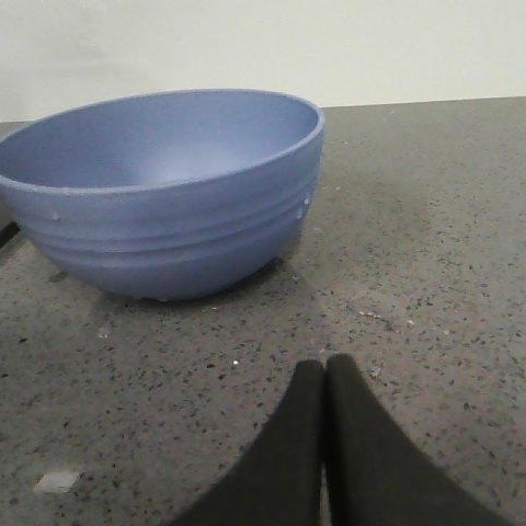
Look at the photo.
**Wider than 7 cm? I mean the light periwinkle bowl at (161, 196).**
Yes

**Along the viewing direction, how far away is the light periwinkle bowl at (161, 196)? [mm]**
Close to 188 mm.

